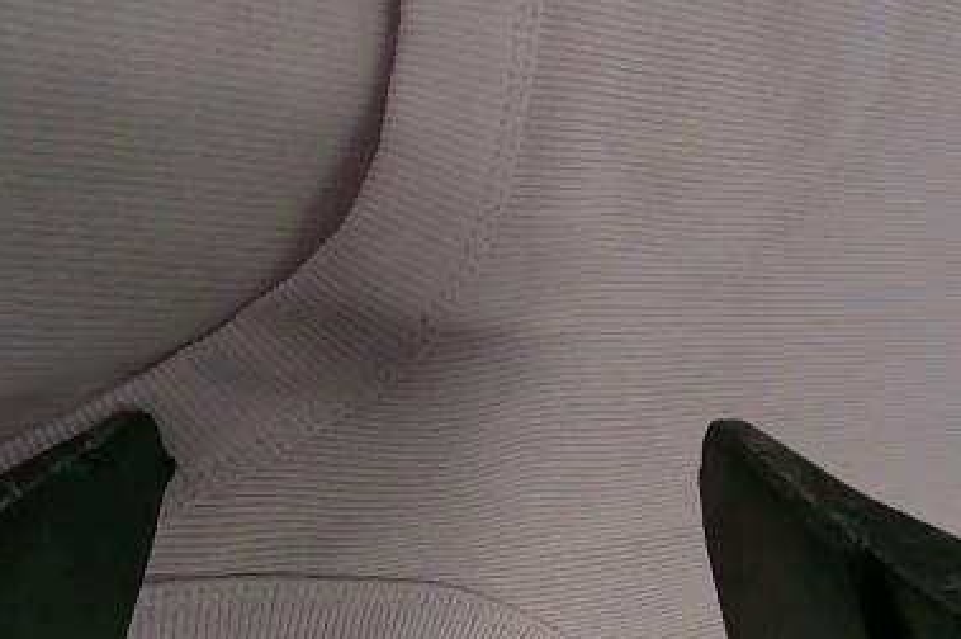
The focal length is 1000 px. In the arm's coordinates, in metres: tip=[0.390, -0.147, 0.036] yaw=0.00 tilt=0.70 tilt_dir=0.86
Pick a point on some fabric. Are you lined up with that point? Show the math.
Fabric: at (843, 72)
Spot straight below the gripper: (368, 389)
Offset right in the image ≈ 0.099 m
Offset up in the image ≈ 0.047 m
Image right, in the arm's axes = (cos(yaw), sin(yaw)) = (cos(0.00), sin(0.00)) = (1.000, 0.000)
Image up, in the arm's axes = (-sin(yaw), cos(yaw)) = (0.000, 1.000)
Move = offset right · image right + offset up · image up = 0.099 · (1.000, 0.000) + 0.047 · (0.000, 1.000) = (0.099, 0.047) m
Target = tip + move = (0.390, -0.147) + (0.099, 0.047) = (0.489, -0.100) m
Distance to move = √(0.099² + 0.047²) = 0.110 m
Lined up (within 0.02 m)? 0.110 ≥ 0.02, so no
